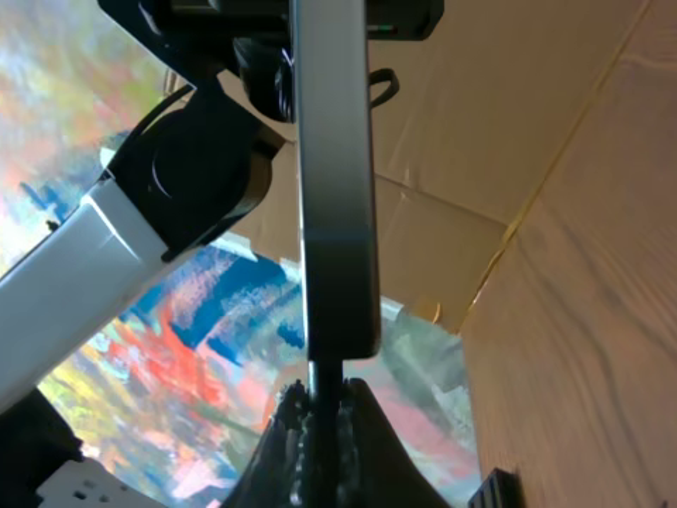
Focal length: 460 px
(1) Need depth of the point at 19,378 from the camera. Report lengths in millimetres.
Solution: 241 mm
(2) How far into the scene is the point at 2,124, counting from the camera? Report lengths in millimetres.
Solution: 814 mm
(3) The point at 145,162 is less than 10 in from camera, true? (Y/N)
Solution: Y
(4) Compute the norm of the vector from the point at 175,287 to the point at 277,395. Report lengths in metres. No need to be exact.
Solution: 0.29 m
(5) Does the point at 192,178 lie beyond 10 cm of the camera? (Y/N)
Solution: Y
